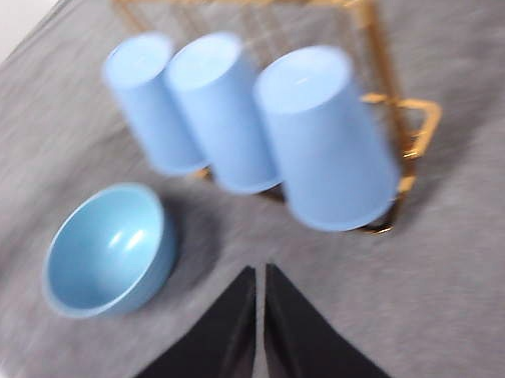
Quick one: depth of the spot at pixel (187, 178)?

467 millimeters

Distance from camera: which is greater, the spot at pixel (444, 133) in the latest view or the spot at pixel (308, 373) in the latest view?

The spot at pixel (444, 133) in the latest view

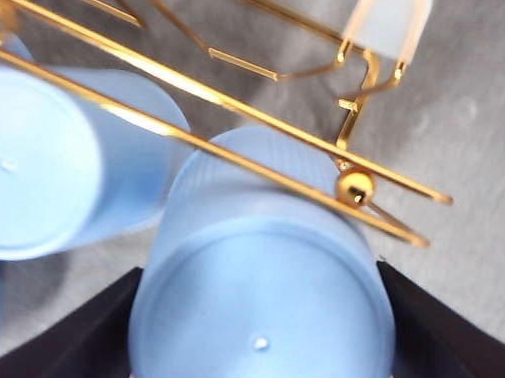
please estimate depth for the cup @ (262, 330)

94 millimeters

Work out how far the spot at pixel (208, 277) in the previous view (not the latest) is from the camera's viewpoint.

393 millimeters

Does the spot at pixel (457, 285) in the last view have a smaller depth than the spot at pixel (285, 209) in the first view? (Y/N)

Y

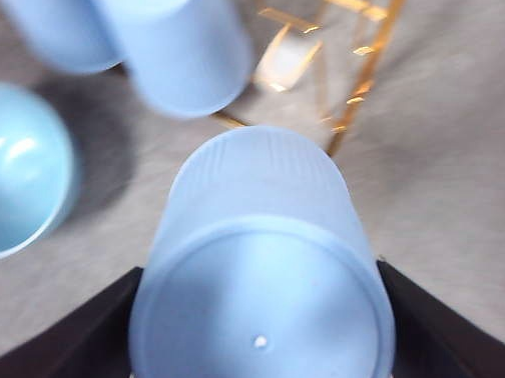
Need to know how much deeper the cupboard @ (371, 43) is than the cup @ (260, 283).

249 millimeters

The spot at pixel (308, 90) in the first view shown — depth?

254 millimeters

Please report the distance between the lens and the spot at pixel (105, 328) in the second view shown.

95 millimeters

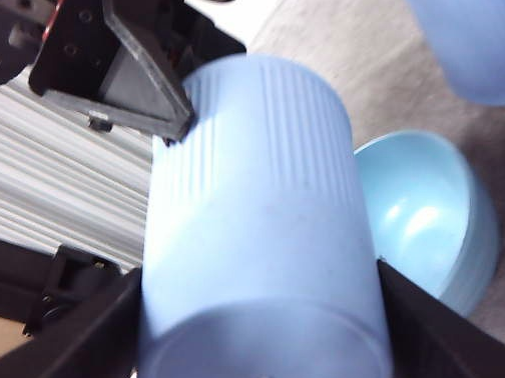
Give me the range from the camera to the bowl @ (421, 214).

268 millimeters

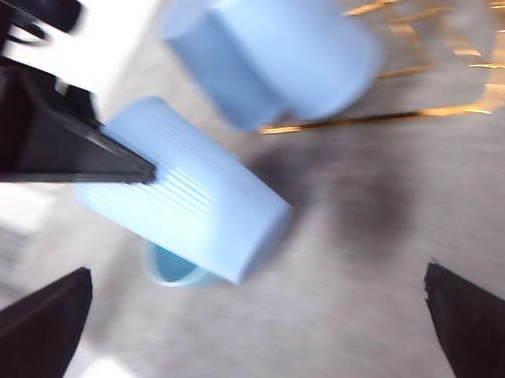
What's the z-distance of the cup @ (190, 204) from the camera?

244 millimeters

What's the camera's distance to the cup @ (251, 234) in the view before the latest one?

91 millimeters

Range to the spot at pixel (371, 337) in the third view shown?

92 millimeters

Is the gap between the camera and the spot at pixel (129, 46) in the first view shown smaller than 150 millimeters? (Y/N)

N

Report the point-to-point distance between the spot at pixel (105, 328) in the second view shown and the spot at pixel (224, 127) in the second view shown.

185 millimeters

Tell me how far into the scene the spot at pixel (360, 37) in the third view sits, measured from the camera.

341 millimeters

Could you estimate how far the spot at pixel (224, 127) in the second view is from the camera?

268 millimeters

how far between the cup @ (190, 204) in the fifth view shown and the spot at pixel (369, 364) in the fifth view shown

143 millimeters

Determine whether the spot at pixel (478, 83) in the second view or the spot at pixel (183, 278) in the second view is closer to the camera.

The spot at pixel (183, 278) in the second view

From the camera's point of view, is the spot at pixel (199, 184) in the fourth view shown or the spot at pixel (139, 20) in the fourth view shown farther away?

The spot at pixel (139, 20) in the fourth view shown

